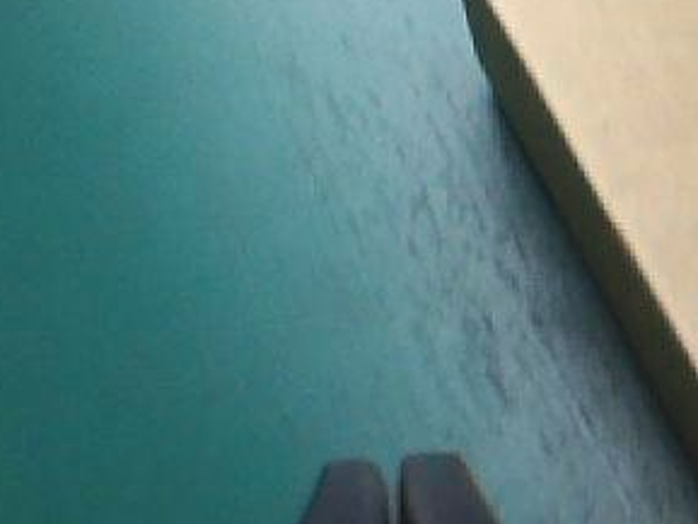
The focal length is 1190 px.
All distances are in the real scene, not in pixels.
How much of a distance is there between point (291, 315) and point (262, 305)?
0.042 ft

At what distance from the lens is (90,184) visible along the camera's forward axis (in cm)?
50.2

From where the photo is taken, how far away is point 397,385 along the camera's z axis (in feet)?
1.46

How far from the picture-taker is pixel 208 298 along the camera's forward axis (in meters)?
0.47

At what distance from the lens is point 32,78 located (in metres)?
0.53

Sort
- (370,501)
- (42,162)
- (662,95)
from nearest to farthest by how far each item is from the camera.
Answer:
1. (370,501)
2. (662,95)
3. (42,162)

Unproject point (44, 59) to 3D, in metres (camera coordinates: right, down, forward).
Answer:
(-0.134, -0.090, 0.528)

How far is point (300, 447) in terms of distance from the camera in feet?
1.46

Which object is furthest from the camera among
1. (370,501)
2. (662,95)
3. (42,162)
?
(42,162)

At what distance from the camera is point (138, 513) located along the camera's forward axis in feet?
1.47

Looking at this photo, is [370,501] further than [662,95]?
No

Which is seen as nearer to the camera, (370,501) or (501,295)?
(370,501)

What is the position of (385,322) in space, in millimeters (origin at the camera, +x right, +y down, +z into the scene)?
(14, 23, 455)

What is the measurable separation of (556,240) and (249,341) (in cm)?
12.4

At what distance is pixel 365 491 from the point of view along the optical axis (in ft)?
0.35

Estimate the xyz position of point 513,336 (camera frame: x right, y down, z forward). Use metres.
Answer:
(0.061, 0.028, 0.443)

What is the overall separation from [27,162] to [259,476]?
0.17 meters

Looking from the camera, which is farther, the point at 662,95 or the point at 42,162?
the point at 42,162

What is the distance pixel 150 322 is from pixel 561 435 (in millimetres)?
166

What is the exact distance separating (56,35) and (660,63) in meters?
0.28

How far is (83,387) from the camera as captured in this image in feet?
1.54

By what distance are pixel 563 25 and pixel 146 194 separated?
203mm

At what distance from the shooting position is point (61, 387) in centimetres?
47.1
